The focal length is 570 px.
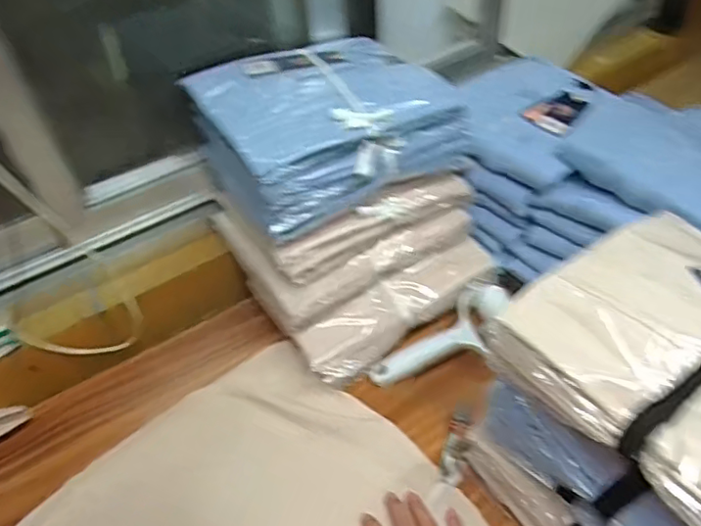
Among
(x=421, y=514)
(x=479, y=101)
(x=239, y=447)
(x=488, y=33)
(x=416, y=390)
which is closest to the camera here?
(x=421, y=514)

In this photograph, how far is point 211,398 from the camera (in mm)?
632

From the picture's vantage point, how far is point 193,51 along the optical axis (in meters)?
0.81

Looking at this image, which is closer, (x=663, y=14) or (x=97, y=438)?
(x=97, y=438)

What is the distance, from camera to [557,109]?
30.20 inches

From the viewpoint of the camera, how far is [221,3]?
2.605ft

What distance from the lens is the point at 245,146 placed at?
0.58m

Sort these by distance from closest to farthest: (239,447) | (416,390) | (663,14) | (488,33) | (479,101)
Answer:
1. (239,447)
2. (416,390)
3. (479,101)
4. (488,33)
5. (663,14)

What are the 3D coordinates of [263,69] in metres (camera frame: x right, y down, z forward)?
(-0.100, -0.224, 0.654)

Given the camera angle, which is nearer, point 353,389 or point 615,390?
point 615,390

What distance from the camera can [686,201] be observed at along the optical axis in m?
0.57

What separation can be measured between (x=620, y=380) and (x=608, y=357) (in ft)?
0.06

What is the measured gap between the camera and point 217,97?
2.034ft

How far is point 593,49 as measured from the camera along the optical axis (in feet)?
3.28

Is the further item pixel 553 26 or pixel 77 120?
pixel 553 26

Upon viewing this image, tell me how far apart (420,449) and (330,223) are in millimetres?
261

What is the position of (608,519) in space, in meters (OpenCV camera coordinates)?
(0.190, 0.189, 0.419)

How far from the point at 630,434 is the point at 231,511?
1.247 feet

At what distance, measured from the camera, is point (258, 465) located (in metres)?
0.58

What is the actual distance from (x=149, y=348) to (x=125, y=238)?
13.9 cm

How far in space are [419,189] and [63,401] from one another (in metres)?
0.49

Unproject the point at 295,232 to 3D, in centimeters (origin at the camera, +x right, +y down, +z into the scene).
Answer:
(-5.8, -3.2, 59.5)

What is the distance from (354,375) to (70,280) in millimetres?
355
